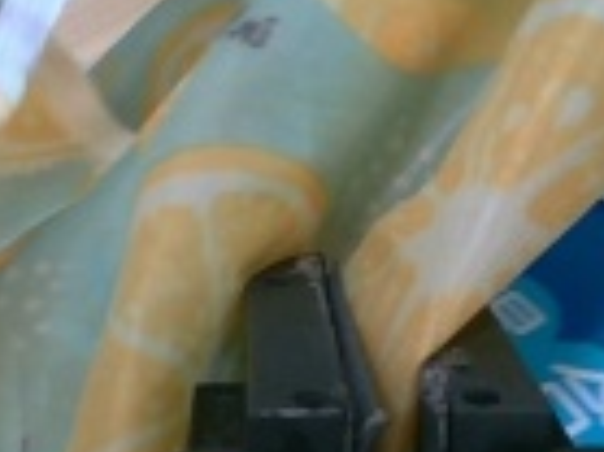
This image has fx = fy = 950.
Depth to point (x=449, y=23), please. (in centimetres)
10.8 cm or so.
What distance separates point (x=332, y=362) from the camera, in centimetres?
Maybe 8.2 cm.
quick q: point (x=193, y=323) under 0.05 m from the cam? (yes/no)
No
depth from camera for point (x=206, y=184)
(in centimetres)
9.8 cm, roughly.
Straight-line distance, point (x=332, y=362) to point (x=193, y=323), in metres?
Around 0.020 m, point to point.
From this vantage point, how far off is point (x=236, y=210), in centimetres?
Around 9.8 cm.
